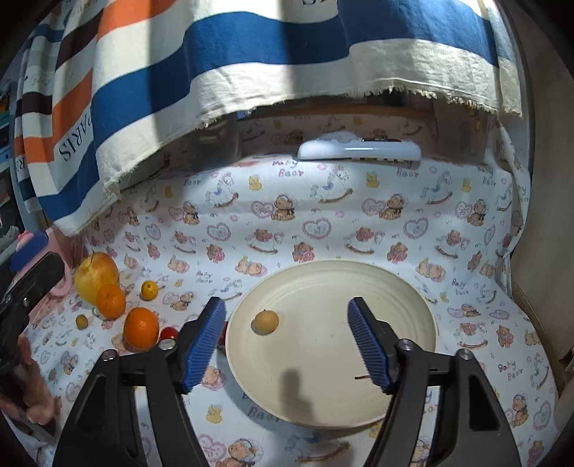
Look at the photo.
Question: From the camera's point of view, is the spot at pixel 259,197 more than 5 inches away? Return a boolean.
Answer: True

Question: Check whether the distance from the camera to the spot at pixel 180,205 exceeds 6 inches. Return a boolean.
Answer: True

Question: From where this photo was taken, how far away is the spot at pixel 354,174?
Answer: 8.7 inches.

Question: please estimate depth for the spot at pixel 187,85
Answer: 6.8 inches.

Question: Given the spot at pixel 266,302 and the spot at pixel 334,122, return the one farther from the camera.
Answer: The spot at pixel 334,122.

Question: Report the point-to-point distance between the spot at pixel 354,174 and the spot at pixel 180,205.
Answer: 8.9 inches.

Question: distance from camera to the spot at pixel 151,332?
Answer: 7.4 inches.

